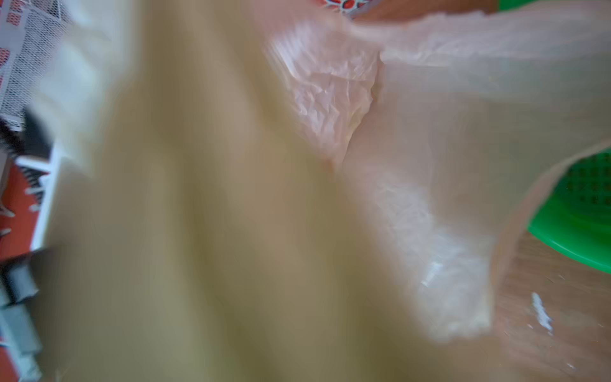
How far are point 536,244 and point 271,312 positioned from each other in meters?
0.258

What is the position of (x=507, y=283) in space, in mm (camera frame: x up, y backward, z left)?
(-91, -215, -210)

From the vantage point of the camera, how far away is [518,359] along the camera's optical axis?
0.202m

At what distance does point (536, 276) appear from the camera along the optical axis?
20.3cm

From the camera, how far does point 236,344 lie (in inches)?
4.58

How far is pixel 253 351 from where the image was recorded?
6.6 centimetres

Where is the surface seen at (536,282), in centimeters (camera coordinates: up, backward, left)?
(-8.5, -20.2, -22.5)

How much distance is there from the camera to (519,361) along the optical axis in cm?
20.1

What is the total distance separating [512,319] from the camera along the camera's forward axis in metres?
0.209

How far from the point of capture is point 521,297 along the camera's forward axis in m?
0.207

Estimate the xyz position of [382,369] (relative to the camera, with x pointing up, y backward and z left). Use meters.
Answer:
(-0.149, -0.186, -0.073)

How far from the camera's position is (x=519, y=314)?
0.206m

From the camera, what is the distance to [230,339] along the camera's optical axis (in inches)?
4.64
